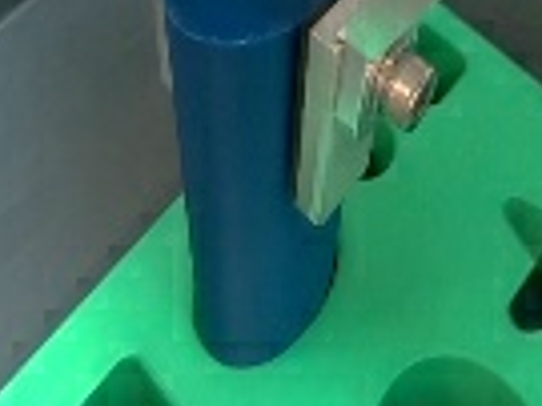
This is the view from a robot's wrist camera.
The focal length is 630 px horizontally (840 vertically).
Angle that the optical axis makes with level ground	56°
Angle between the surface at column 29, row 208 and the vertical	90°
